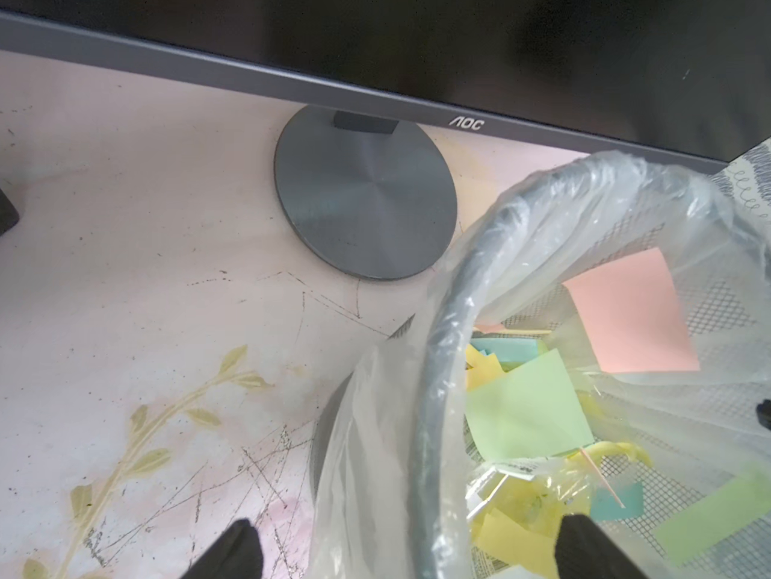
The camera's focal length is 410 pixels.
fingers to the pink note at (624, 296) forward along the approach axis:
14.0 centimetres
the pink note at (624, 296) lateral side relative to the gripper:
right
